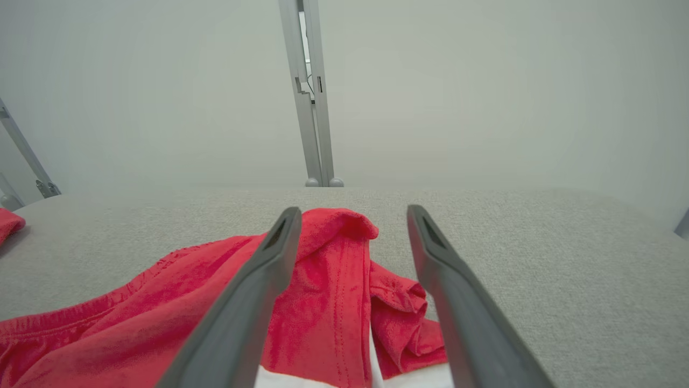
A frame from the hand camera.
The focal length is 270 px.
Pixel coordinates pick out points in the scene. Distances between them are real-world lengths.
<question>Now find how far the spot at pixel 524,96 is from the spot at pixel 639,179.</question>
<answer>36.1cm</answer>
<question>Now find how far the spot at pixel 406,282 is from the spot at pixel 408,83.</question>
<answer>51.6cm</answer>
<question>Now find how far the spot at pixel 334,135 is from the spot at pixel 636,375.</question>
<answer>61.4cm</answer>
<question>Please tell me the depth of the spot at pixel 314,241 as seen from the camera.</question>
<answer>19.3cm</answer>
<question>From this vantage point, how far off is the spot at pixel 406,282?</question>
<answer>17.4cm</answer>
